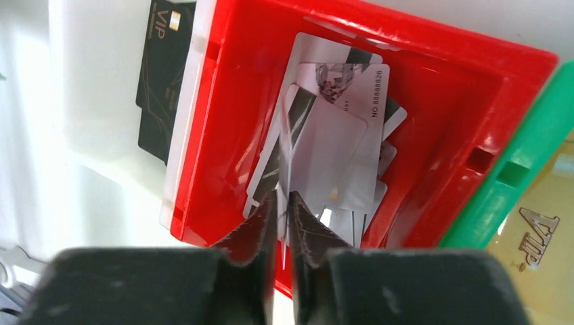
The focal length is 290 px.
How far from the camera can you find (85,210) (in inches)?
13.96

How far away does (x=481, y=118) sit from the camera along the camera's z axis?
0.310ft

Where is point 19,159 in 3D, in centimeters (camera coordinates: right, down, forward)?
(-36.7, -0.6, 39.9)

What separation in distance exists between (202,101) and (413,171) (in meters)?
0.12

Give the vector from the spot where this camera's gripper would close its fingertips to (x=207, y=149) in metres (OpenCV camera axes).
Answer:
(-0.038, -0.024, 0.000)

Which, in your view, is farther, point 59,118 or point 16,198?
point 16,198

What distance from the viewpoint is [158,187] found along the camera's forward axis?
232 mm

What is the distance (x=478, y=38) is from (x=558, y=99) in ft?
0.09

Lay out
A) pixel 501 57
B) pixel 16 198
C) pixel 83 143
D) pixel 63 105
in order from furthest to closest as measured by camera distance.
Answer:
1. pixel 16 198
2. pixel 83 143
3. pixel 63 105
4. pixel 501 57

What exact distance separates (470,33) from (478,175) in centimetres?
4.5

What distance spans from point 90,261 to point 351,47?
16.0cm

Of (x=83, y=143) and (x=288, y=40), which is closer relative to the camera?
(x=288, y=40)

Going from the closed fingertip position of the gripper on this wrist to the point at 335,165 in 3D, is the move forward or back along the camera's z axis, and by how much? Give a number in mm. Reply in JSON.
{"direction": "forward", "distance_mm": 25}

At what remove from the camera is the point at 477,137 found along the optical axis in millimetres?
94

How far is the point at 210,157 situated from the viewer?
15.5 cm

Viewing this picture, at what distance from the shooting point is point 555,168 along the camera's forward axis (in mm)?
134

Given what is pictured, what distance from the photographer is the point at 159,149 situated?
248mm

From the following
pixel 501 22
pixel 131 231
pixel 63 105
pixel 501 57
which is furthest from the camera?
pixel 131 231

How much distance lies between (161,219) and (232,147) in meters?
0.06

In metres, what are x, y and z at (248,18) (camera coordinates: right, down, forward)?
(-0.017, -0.065, 0.130)

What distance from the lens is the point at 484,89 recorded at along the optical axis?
0.330 feet

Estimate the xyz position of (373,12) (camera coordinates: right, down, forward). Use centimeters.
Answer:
(3.0, -5.2, 10.0)

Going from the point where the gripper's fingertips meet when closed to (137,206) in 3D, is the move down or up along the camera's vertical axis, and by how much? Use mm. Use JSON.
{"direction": "down", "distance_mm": 28}

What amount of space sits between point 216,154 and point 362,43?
0.327ft

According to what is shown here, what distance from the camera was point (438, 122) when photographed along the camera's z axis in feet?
0.52

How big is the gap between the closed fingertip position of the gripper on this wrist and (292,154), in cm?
3.5

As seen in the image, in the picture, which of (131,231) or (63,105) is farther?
(131,231)
